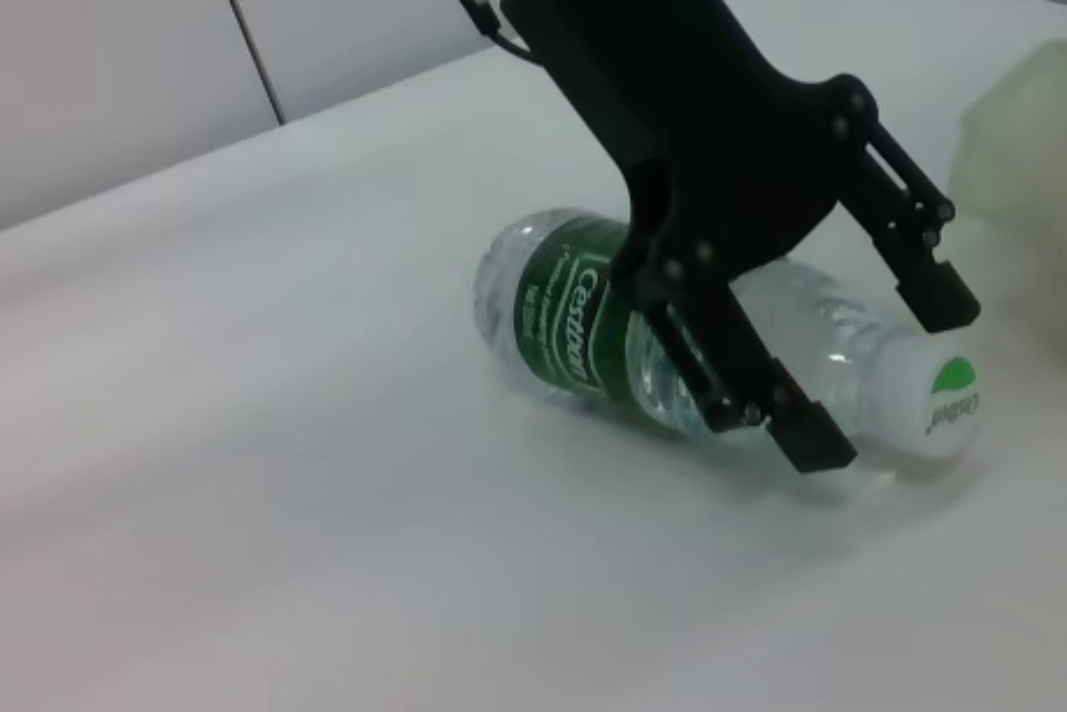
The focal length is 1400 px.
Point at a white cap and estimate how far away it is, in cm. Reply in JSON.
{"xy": [919, 399], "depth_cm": 36.9}
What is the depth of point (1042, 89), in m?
0.502
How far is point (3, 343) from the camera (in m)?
0.653
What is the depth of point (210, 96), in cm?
85.1
